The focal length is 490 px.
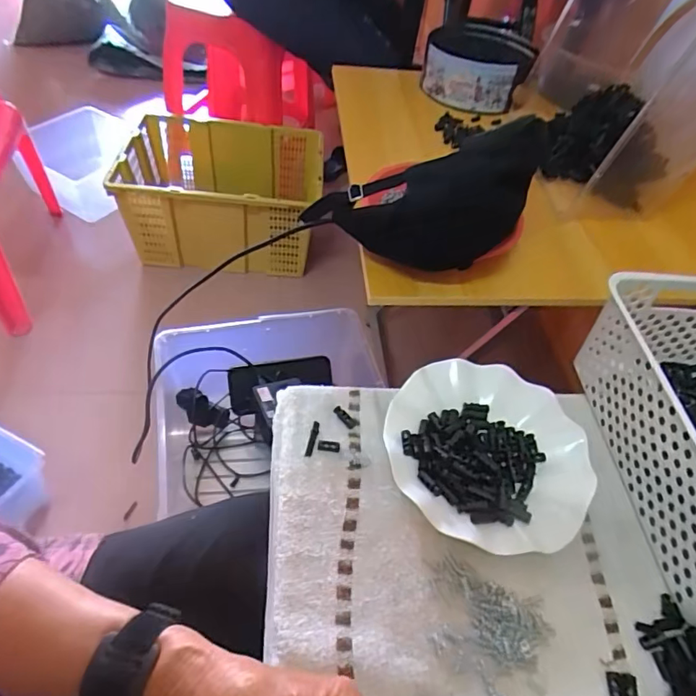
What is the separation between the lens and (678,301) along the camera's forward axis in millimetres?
509

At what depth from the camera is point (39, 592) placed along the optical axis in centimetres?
29.2

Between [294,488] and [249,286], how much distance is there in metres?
0.943

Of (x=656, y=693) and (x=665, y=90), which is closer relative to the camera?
(x=656, y=693)

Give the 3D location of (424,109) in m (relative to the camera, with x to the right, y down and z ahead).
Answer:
(0.163, -0.507, 1.049)

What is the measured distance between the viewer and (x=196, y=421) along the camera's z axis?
2.460 ft

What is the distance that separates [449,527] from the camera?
15.36 inches

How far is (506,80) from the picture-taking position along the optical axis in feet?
2.679

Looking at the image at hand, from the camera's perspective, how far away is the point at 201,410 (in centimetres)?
74.1

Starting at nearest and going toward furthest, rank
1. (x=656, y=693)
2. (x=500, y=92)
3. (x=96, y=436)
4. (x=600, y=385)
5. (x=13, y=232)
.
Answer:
(x=656, y=693) → (x=600, y=385) → (x=500, y=92) → (x=96, y=436) → (x=13, y=232)

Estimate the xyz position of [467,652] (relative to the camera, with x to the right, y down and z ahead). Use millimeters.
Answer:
(86, 217, 352)

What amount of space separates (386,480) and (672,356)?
0.378 metres

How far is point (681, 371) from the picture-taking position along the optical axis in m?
0.562

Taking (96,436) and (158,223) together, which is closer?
(96,436)

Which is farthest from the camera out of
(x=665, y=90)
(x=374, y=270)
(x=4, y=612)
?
(x=665, y=90)

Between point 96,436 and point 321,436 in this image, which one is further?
point 96,436

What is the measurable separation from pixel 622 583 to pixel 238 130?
1.324m

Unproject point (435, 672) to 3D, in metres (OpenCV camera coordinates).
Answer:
(0.060, 0.226, 0.342)

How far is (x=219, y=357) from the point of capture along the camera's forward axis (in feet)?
2.454

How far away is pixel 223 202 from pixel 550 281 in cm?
79.4

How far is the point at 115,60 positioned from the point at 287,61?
77.0 centimetres

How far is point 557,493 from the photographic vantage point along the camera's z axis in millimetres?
430

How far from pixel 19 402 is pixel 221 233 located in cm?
57.7
